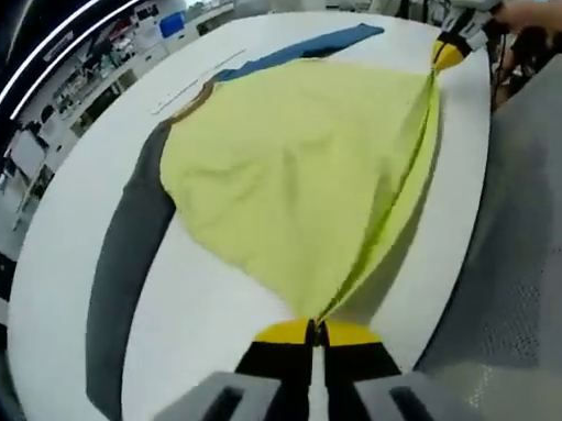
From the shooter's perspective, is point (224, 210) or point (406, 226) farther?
point (224, 210)

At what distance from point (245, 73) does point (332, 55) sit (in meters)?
0.171

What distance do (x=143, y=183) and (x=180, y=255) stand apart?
153 mm

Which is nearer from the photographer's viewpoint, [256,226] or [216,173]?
[256,226]

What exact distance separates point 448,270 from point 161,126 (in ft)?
1.507

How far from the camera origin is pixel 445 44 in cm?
19.3

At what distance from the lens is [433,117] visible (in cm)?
21.8

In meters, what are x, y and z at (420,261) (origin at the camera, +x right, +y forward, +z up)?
(0.107, 0.153, -0.039)

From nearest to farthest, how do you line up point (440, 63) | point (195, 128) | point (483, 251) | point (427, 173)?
point (483, 251) → point (427, 173) → point (440, 63) → point (195, 128)

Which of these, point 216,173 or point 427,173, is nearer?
point 427,173

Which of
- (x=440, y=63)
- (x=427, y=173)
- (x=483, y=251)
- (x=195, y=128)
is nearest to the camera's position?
(x=483, y=251)

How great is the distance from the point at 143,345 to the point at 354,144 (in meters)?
0.302

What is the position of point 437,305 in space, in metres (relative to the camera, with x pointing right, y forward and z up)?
(0.113, 0.132, -0.070)

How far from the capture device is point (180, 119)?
36.0 cm

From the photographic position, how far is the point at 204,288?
0.191 metres

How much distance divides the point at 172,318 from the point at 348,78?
382 mm

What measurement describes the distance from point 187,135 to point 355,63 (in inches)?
11.98

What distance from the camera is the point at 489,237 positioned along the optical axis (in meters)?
0.138

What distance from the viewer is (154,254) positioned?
0.748 feet

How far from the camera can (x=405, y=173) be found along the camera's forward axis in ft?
0.619

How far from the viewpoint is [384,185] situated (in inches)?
7.34

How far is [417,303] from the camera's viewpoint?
0.138 m

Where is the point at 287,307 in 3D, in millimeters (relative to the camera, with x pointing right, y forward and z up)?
(4, 165, -73)
